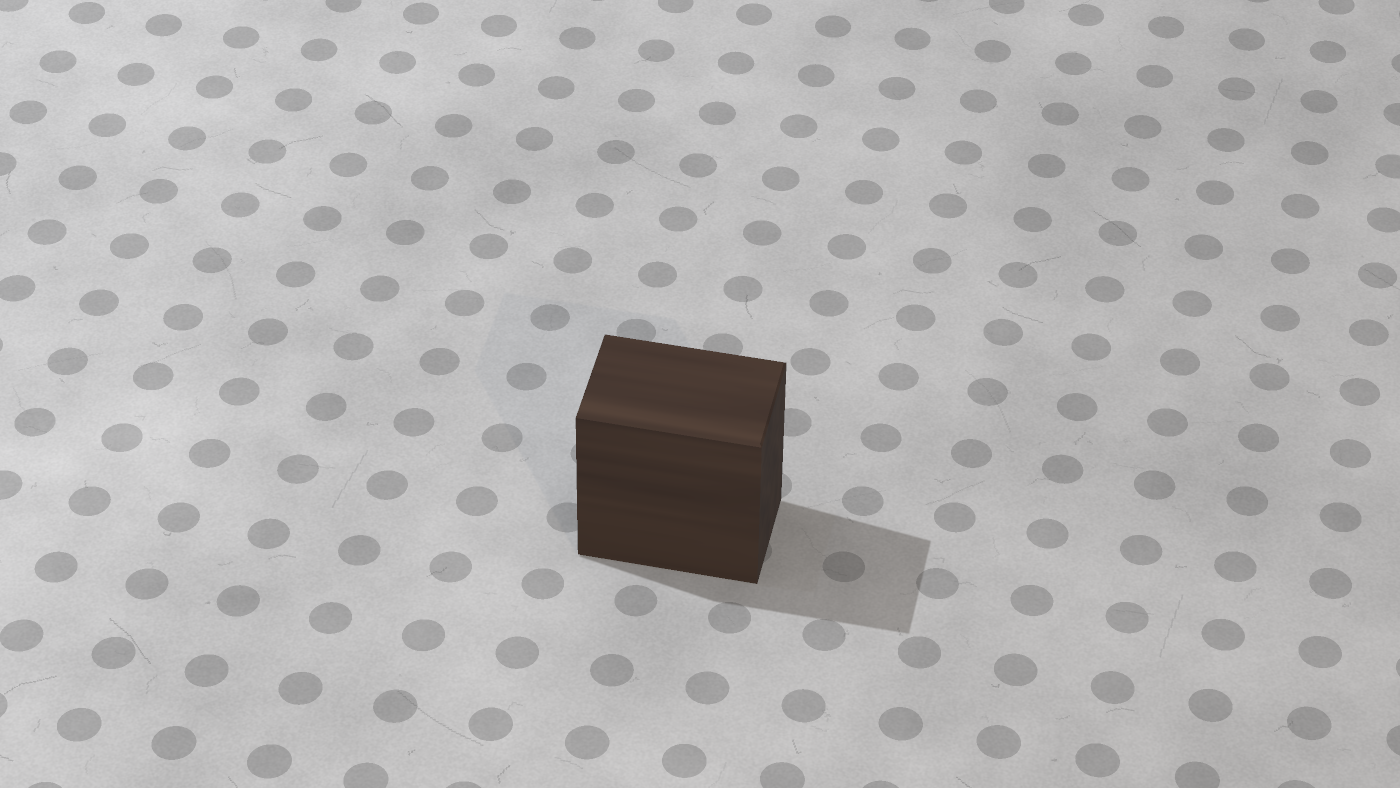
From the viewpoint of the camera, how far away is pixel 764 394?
80.2 cm

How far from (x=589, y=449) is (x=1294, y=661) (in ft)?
0.54

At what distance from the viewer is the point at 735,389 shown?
0.80m

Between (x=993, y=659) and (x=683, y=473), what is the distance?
3.18 inches

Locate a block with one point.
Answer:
(680,458)

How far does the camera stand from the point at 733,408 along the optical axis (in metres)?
0.80

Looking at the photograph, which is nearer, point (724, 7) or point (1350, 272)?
point (1350, 272)

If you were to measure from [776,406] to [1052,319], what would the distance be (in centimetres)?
11.0

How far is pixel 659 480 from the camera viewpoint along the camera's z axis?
804mm

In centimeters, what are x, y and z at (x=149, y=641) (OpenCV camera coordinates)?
(-12.3, 5.5, 80.6)

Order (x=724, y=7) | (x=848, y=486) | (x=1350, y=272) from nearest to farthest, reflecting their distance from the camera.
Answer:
1. (x=848, y=486)
2. (x=1350, y=272)
3. (x=724, y=7)

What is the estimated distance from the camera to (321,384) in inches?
34.15

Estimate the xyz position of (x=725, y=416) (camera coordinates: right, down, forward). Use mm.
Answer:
(6, 5, 797)

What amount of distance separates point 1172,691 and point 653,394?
5.21 inches

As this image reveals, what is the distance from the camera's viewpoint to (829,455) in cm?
85.2

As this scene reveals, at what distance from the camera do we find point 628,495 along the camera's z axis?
810mm

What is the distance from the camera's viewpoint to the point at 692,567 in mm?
821
